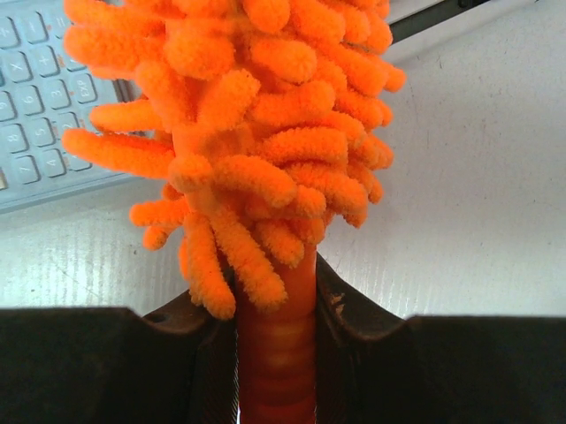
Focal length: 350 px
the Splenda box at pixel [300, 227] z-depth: No Splenda box in this image.
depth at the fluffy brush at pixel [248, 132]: 0.08 m.
